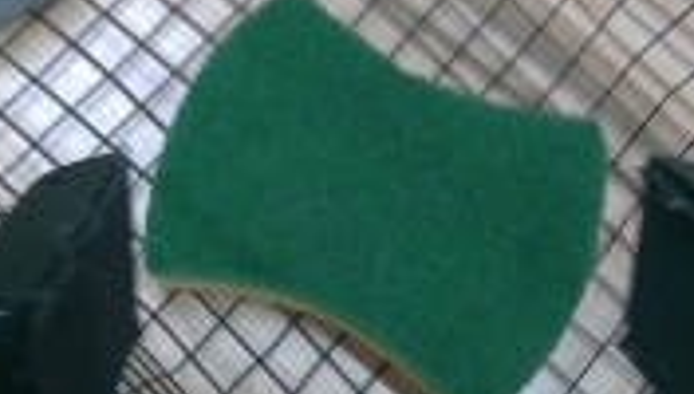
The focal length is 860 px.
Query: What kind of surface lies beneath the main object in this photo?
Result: It is a grid of thin dark wires with a pale surface visible underneath.
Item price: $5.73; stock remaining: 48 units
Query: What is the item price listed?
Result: $5.73
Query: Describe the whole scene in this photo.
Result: A green scouring sponge with curved-in sides and a thin yellowish edge lies on a dark wire grid. Two dark gripper fingers reach in from the left and right edges, one on each side of it. A pale, streaky surface shows through the wires.
Query: What's the camera depth reading for the sponge seen at <376, 195>?
Result: 19.8 cm
